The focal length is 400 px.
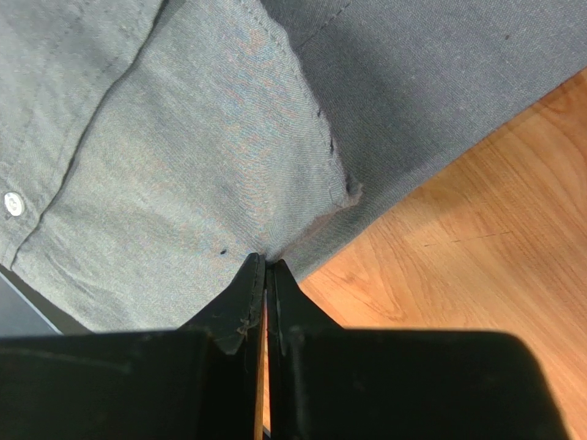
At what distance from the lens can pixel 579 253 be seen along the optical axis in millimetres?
142

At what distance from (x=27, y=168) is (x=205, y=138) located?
93 millimetres

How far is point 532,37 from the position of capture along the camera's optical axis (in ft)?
0.381

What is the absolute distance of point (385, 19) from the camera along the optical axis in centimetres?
12.7

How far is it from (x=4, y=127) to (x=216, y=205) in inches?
4.18

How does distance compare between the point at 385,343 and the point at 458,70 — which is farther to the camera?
the point at 458,70

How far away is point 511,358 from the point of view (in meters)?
0.034

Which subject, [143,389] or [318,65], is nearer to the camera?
[143,389]

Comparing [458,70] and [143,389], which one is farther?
[458,70]

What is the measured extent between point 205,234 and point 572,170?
13.6cm

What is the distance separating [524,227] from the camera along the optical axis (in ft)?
0.475

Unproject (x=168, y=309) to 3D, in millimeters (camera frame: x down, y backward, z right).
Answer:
(46, -199, -64)

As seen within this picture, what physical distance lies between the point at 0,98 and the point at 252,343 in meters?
0.172

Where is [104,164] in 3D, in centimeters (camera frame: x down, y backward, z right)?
(-2.5, -17.0, -8.4)

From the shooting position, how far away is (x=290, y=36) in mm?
135

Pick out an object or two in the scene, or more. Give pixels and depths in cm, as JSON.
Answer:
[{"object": "cloth", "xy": [159, 138], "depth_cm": 15.9}]

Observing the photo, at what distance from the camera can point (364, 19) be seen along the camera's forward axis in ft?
0.422

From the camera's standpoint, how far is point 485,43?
121 mm
